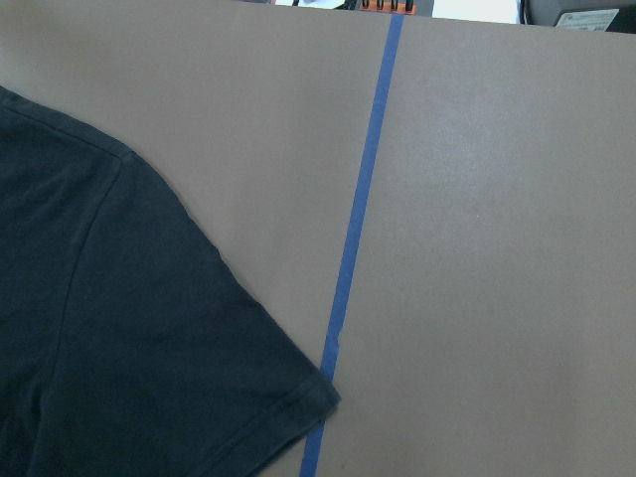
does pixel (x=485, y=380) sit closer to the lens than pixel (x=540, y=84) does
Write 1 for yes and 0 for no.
1
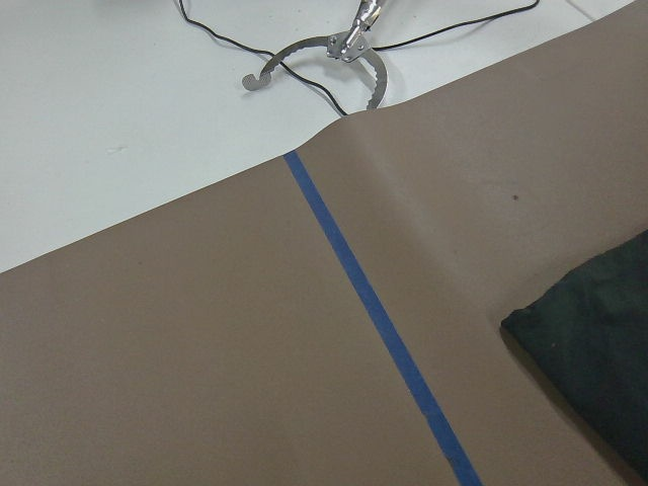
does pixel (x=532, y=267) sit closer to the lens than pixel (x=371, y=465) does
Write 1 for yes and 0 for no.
0
